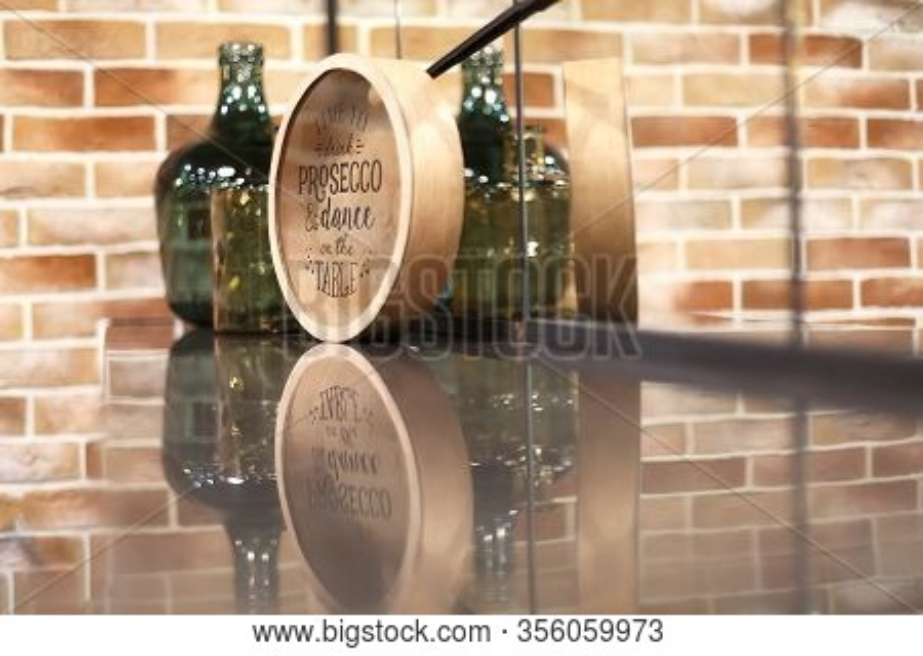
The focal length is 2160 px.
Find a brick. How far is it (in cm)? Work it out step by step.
Position in the image: (93, 509)
Edges: (23, 511), (167, 507)
Size in pixels = sqrt((167 - 23)^2 + (511 - 507)^2) = 144 px
Actual size: about 21.0 cm
Distance = focal length * actual size / size in pixels = 2160 * 21.0 / 144 = 315.0 cm
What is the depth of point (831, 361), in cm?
441.8
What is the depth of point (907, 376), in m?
4.223
